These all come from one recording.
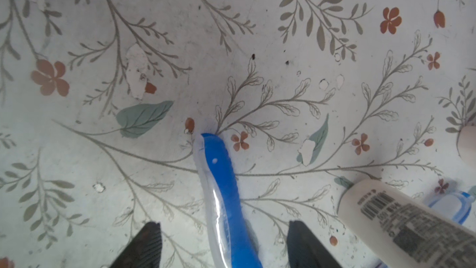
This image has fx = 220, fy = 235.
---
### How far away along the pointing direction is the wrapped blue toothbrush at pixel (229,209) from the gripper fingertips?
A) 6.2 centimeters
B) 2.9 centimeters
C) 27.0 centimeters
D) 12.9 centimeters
B)

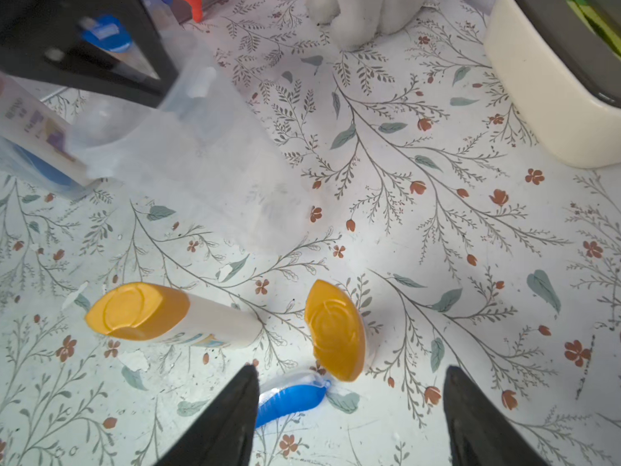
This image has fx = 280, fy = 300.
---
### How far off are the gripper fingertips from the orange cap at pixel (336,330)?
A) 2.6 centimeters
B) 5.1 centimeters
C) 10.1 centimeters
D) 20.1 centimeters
A)

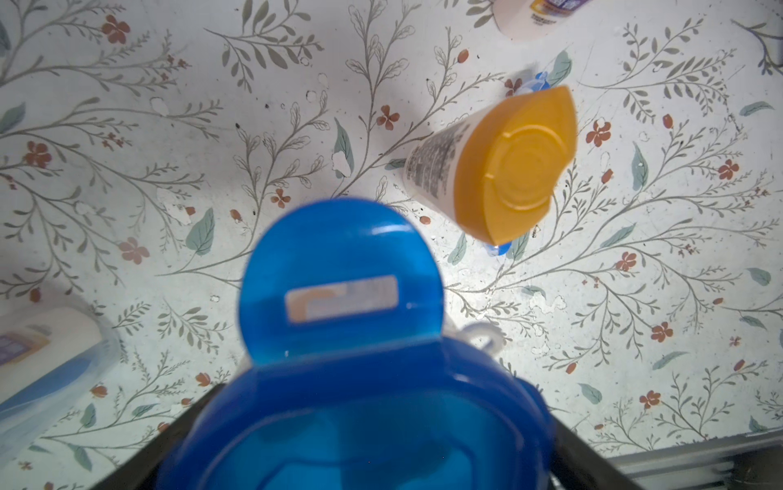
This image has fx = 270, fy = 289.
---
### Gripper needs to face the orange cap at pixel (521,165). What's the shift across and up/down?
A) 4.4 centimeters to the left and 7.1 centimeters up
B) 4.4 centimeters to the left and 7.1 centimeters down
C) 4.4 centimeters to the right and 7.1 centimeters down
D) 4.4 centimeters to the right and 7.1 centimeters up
D)

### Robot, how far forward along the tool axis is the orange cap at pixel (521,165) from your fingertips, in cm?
1.9 centimeters

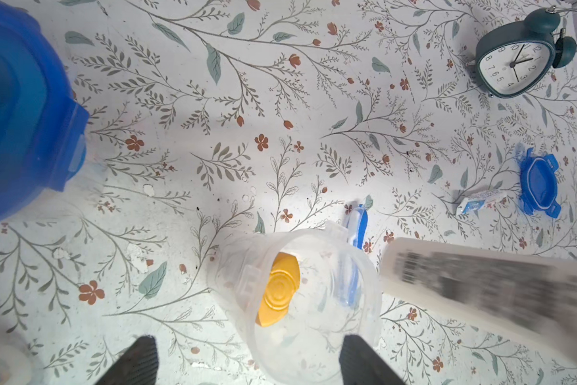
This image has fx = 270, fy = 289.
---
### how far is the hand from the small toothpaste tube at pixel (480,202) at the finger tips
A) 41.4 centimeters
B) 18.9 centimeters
A)

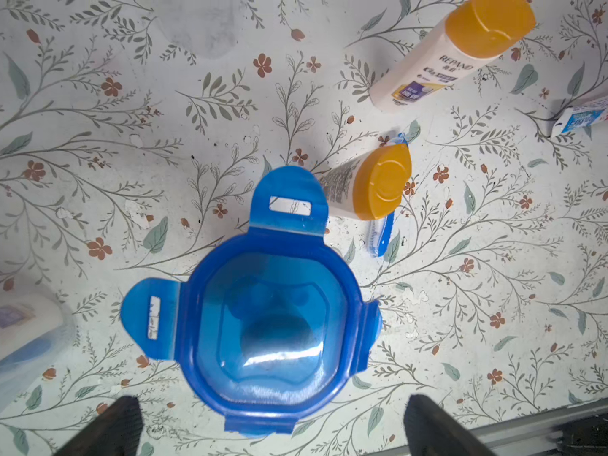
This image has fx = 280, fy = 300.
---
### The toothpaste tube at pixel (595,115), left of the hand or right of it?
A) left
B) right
B)

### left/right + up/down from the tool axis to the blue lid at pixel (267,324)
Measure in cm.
0.5 centimeters to the left and 0.9 centimeters up

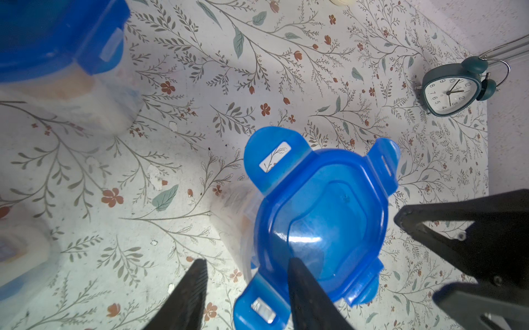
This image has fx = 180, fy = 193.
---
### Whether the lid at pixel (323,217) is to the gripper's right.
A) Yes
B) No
A)

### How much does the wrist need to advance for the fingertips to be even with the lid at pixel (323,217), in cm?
1.5 centimeters

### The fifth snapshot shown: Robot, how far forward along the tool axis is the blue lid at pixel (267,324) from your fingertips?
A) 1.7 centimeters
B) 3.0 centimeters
B)

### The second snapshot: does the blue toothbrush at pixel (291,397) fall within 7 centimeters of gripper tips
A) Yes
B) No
B)

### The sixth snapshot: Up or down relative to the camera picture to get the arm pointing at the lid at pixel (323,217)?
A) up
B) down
A)

